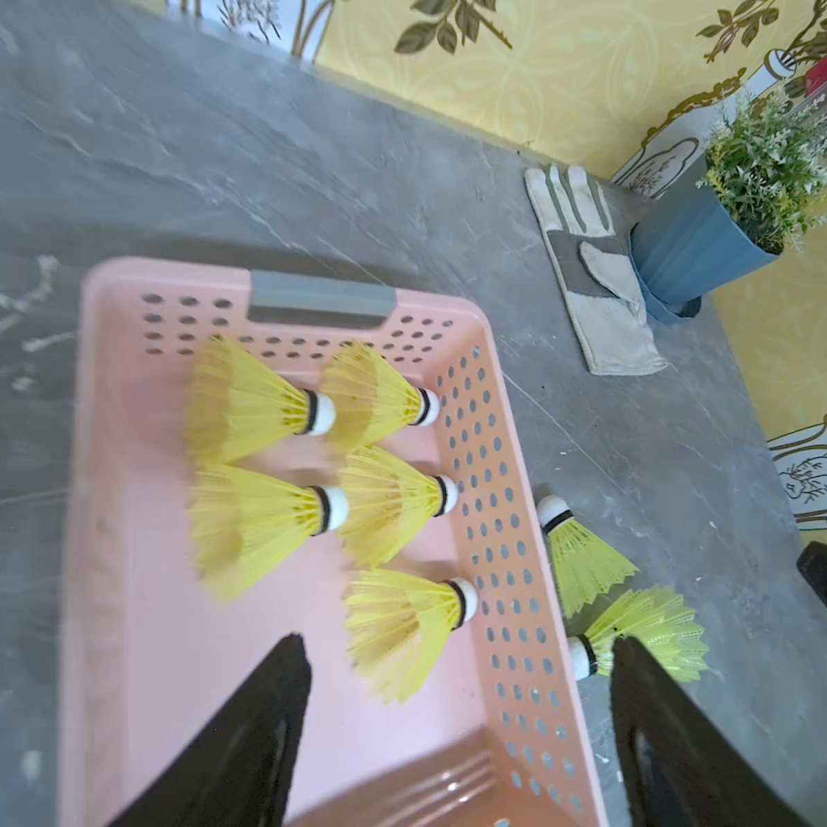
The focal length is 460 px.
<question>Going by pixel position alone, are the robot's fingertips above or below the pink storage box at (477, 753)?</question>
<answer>In the picture, the robot's fingertips are above the pink storage box at (477, 753).</answer>
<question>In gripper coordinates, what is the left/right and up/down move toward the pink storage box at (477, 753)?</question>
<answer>Move 1.6 cm right and 22.4 cm down.</answer>
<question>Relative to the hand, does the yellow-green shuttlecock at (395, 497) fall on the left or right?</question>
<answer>Left, judging by the image.</answer>
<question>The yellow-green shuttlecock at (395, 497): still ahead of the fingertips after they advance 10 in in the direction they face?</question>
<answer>no</answer>
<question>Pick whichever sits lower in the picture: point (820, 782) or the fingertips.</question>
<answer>In the picture, point (820, 782) appears lower than the fingertips.</answer>
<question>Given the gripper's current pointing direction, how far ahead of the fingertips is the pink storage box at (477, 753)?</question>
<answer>About 10.0 cm.</answer>
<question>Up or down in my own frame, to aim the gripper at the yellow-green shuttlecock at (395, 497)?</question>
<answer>It's down in the gripper's frame.</answer>
